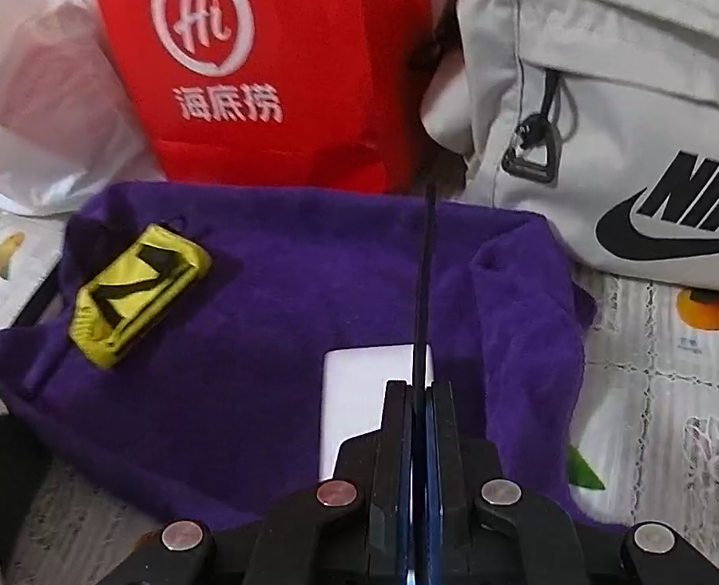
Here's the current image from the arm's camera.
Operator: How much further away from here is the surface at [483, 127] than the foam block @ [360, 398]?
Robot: 2.4 inches, approximately.
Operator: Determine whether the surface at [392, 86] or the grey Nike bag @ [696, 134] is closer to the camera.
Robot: It looks like the grey Nike bag @ [696, 134] is nearer.
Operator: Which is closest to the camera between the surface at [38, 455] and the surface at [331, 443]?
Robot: The surface at [331, 443], by the look of it.
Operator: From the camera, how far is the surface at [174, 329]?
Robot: About 11.9 inches from the camera.
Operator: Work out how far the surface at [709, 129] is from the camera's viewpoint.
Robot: Depth: 7.7 inches.
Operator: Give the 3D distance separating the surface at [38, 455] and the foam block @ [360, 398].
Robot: Roughly 8.1 inches.
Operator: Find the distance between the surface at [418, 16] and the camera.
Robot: The depth is 11.6 inches.
